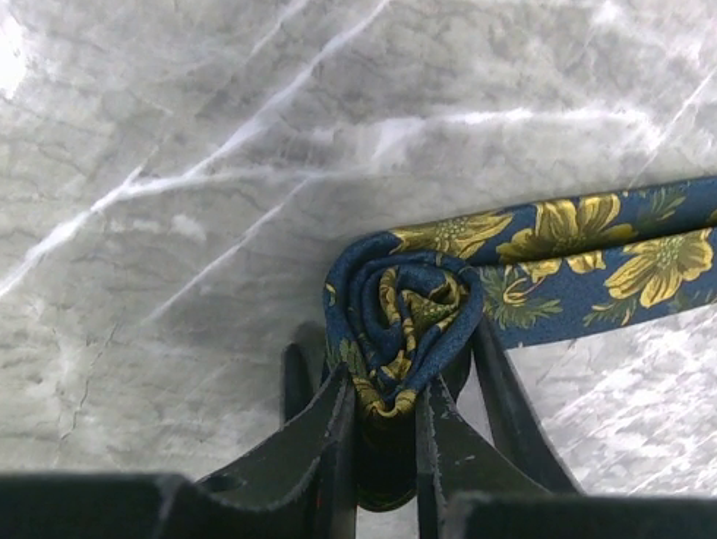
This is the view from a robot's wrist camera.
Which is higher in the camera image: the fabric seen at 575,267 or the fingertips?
the fabric seen at 575,267
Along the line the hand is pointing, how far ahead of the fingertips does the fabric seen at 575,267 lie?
4.7 centimeters
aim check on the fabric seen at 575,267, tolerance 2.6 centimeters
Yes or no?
no
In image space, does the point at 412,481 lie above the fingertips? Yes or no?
no
